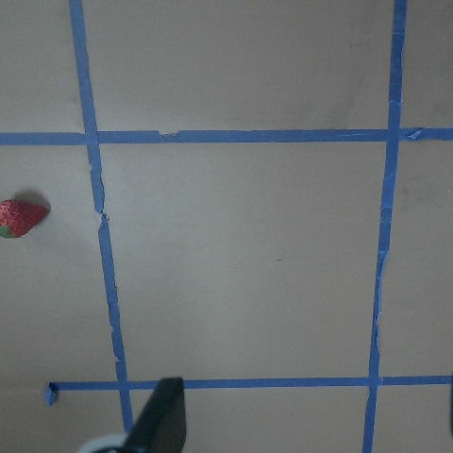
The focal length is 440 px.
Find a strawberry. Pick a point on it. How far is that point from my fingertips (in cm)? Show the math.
Where the fingertips would meet: at (315, 385), depth ≈ 16.0 cm
Strawberry: at (14, 216), depth ≈ 34.4 cm
Forward = object depth − fingertip depth = 34.4 − 16.0 = 18.4 cm
Right of the fingertips ≈ -22.2 cm
Down from the fingertips ≈ -6.7 cm
Straight-line distance = √(forward² + right² + down²) = √(18.4² + (-22.2)² + (-6.7)²) = 29.6 cm
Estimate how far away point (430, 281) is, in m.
0.398
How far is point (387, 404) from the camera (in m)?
0.439
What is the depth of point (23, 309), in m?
0.397
